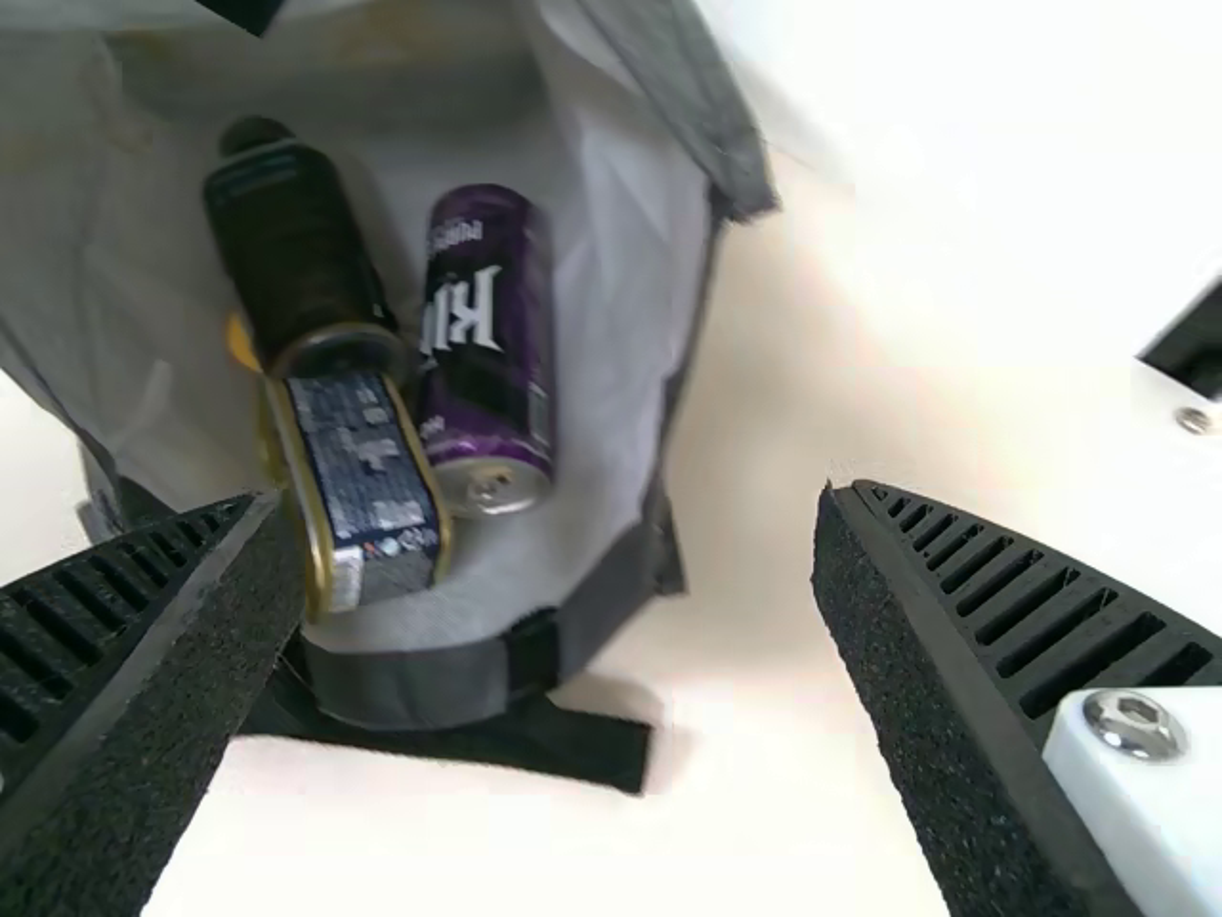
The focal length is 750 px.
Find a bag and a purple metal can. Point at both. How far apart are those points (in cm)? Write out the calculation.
Bag: pixel (384, 90), depth ≈ 44.3 cm
Purple metal can: pixel (485, 411), depth ≈ 29.0 cm
Difference in the image plane ≈ 21.8 cm
Depth difference = 44.3 − 29.0 = 15.3 cm
Total distance = √(difference in the image plane² + depth difference²) = √(21.8² + 15.3²) = 26.6 cm
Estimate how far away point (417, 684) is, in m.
0.29
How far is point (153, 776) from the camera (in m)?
0.07
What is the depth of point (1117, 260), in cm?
35.7
